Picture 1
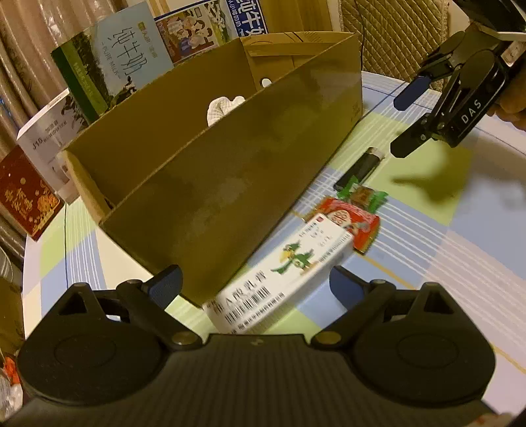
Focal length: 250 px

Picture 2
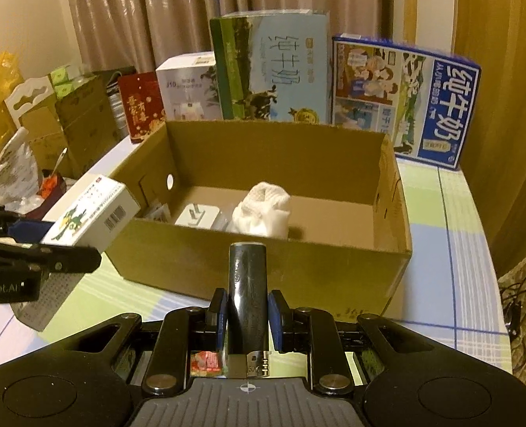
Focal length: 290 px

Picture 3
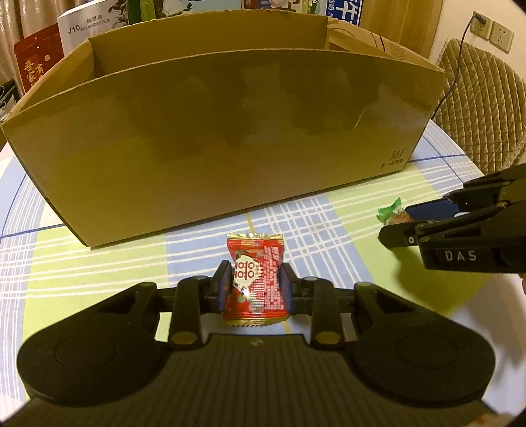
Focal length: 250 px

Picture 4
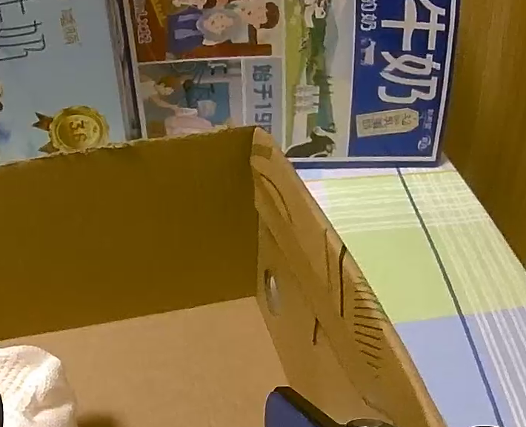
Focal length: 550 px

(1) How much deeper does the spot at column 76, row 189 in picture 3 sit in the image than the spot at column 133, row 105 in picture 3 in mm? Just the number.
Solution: 24
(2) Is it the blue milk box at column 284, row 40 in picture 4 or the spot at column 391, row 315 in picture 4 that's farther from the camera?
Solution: blue milk box at column 284, row 40 in picture 4
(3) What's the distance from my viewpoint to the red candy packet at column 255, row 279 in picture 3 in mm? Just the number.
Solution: 135
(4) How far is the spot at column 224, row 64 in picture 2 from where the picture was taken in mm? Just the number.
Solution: 468
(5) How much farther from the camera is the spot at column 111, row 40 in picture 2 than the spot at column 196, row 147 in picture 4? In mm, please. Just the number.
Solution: 985
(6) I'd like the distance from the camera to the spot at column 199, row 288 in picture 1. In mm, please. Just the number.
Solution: 181
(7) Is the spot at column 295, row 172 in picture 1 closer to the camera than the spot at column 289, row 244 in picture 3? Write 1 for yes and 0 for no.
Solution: 0
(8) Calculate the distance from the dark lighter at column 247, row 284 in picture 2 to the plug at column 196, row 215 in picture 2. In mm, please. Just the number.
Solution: 280
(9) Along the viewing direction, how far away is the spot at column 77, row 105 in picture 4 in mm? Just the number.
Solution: 386
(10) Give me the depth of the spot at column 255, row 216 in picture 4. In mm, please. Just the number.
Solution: 312
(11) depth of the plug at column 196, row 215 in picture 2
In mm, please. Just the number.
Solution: 384
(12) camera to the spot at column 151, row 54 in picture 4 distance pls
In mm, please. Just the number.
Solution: 412
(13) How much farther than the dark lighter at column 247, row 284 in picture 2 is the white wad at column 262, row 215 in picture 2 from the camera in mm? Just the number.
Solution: 211
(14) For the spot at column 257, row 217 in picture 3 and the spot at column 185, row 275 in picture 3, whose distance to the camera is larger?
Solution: spot at column 257, row 217 in picture 3
